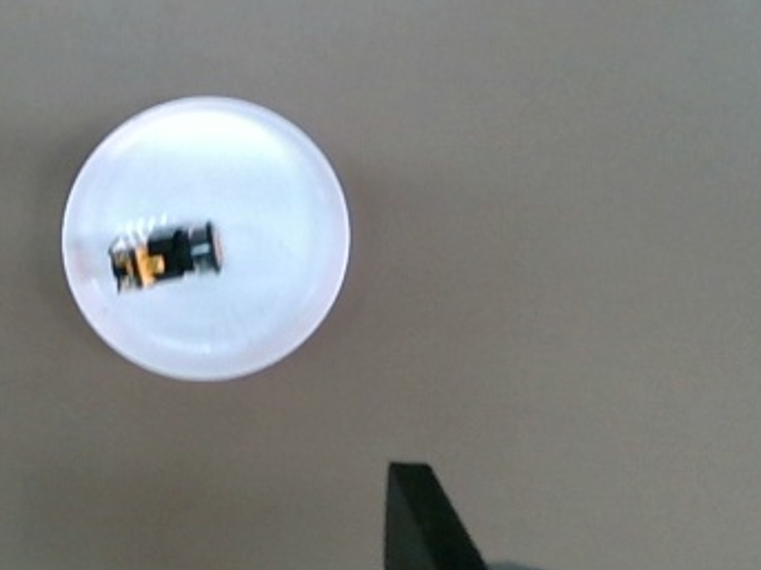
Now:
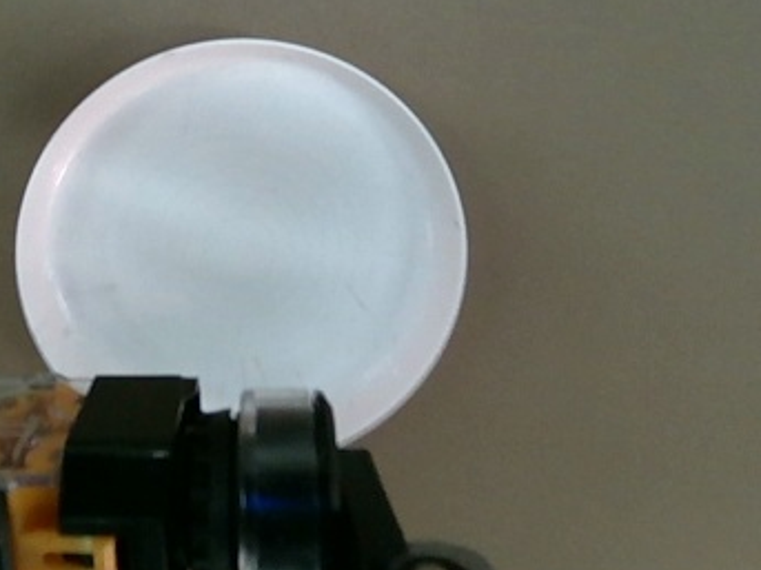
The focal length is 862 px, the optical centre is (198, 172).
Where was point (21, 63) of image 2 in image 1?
[47, 142]
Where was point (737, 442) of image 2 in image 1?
[558, 304]
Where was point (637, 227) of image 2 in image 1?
[457, 174]
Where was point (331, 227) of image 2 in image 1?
[262, 210]
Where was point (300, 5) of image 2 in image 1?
[214, 75]
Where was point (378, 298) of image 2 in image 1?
[301, 250]
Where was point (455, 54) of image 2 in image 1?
[317, 87]
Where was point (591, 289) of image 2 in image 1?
[437, 220]
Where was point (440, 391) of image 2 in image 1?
[356, 306]
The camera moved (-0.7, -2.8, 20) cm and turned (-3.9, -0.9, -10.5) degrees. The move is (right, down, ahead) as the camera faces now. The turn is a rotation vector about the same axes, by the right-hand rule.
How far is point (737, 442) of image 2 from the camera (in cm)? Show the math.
In image 1: (558, 304)
Lens distortion: too large to triangulate
Depth by eye ~ 38.7 cm
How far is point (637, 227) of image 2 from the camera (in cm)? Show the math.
In image 1: (457, 174)
Lens distortion: small
Without the rotation = (457, 174) rotated by (3.9, 0.9, 10.5) degrees = (472, 164)
Shift in x = 472 - 637 = -165 px
Pixels from centre = 472 - 198 = 274 px
Depth = (focal length * move right - pixels from centre * move ahead) / shift = (862 * (-0.7) - 274 * 20) / (-165) = (-603.4 - 5480) / (-165) = -6083.4 / (-165) = 36.9 cm
